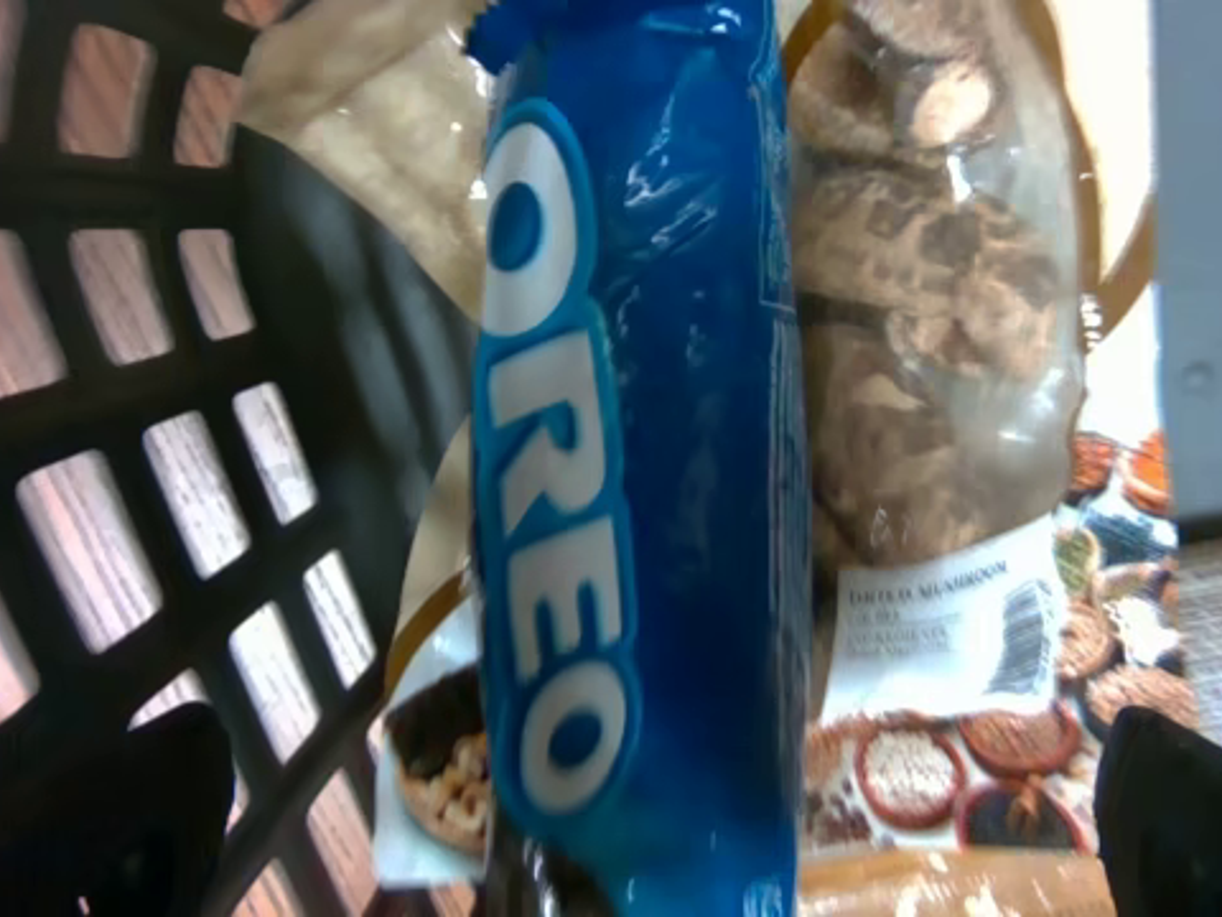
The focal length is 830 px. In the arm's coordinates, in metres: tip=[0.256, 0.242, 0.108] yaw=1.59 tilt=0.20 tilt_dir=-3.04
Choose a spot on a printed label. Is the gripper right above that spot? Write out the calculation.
Printed label: pixel (945, 622)
Going straight down, the gripper lands at: (644, 746)
Gap right in the picture ≈ 0.050 m
Gap up in the picture ≈ -0.004 m
Picture right, in the arm's axes = (cos(yaw), sin(yaw)) = (cos(1.59), sin(1.59)) = (-0.019, 1.000)
Picture up, in the arm's axes = (-sin(yaw), cos(yaw)) = (-1.000, -0.019)
Move = gap right × picture right + gap up × picture up = 0.050 × (-0.019, 1.000) + (-0.004) × (-1.000, -0.019) = (0.003, 0.050) m
New position = tip + move = (0.256, 0.242) + (0.003, 0.050) = (0.259, 0.292) m
Length of the move = √(0.003² + 0.050²) = 0.050 m
Lined up (within 0.02 m)? 0.050 ≥ 0.02, so no
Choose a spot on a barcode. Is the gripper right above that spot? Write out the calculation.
Barcode: pixel (1024, 658)
Going straight down, the gripper lands at: (644, 746)
Gap right in the picture ≈ 0.066 m
Gap up in the picture ≈ -0.012 m (measured in the arm's xy plane; from this camera angle, the point appears above the landing spot)
Picture right, in the arm's axes = (cos(yaw), sin(yaw)) = (cos(1.59), sin(1.59)) = (-0.019, 1.000)
Picture up, in the arm's axes = (-sin(yaw), cos(yaw)) = (-1.000, -0.019)
Move = gap right × picture right + gap up × picture up = 0.066 × (-0.019, 1.000) + (-0.012) × (-1.000, -0.019) = (0.011, 0.066) m
New position = tip + move = (0.256, 0.242) + (0.011, 0.066) = (0.267, 0.308) m
Length of the move = √(0.011² + 0.066²) = 0.067 m
Lined up (within 0.02 m)? 0.067 ≥ 0.02, so no
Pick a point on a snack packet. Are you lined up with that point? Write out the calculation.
Snack packet: pixel (640, 447)
Going straight down, the gripper lands at: (644, 746)
Gap right in the picture ≈ 0.000 m
Gap up in the picture ≈ 0.034 m
Picture right, in the arm's axes = (cos(yaw), sin(yaw)) = (cos(1.59), sin(1.59)) = (-0.019, 1.000)
Picture up, in the arm's axes = (-sin(yaw), cos(yaw)) = (-1.000, -0.019)
Move = gap right × picture right + gap up × picture up = 0.000 × (-0.019, 1.000) + 0.034 × (-1.000, -0.019) = (-0.034, -0.001) m
New position = tip + move = (0.256, 0.242) + (-0.034, -0.001) = (0.222, 0.241) m
Length of the move = √((-0.034)² + (-0.001)²) = 0.034 m
Lined up (within 0.02 m)? 0.034 ≥ 0.02, so no
